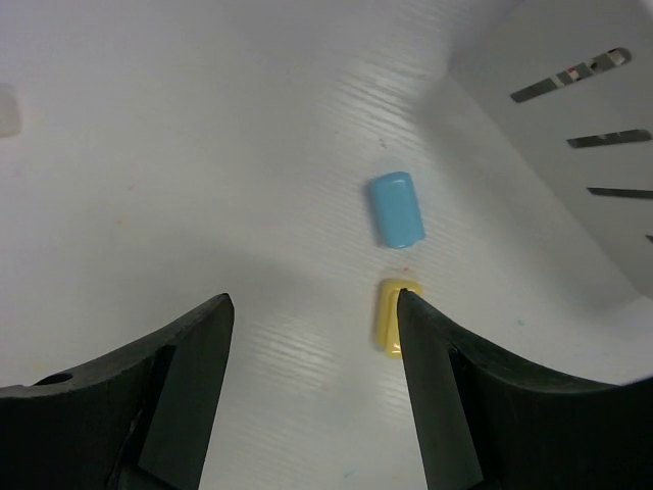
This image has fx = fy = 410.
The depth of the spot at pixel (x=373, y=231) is 24.2 centimeters.
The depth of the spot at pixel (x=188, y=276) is 24.5 centimeters.
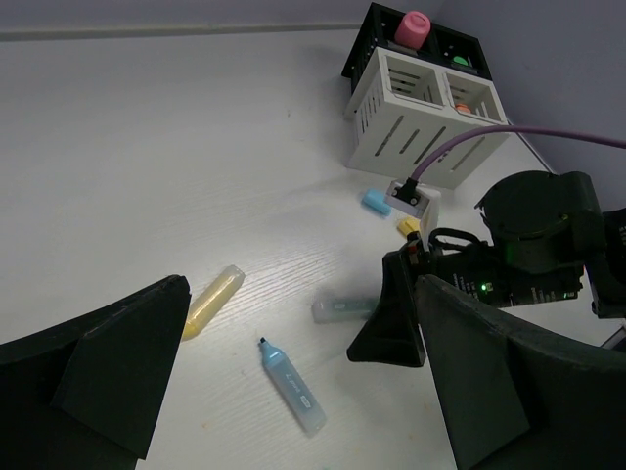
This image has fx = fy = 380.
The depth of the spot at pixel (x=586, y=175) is 26.4 centimeters.
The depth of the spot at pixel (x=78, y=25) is 55.4 centimeters.
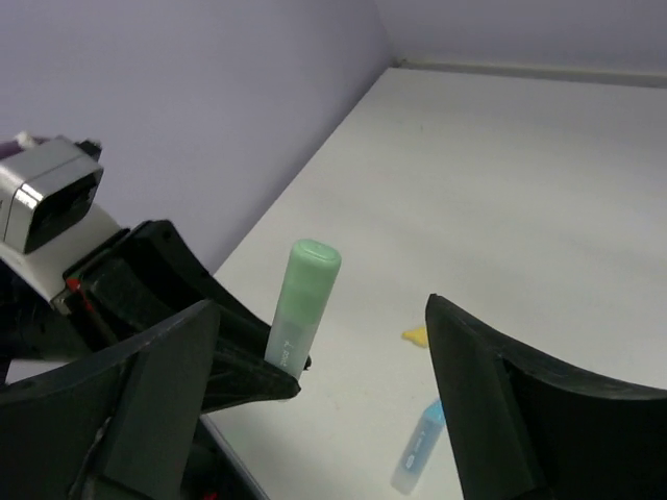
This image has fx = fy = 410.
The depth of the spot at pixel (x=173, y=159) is 63.5 centimeters.
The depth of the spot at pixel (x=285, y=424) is 50.5 centimeters.
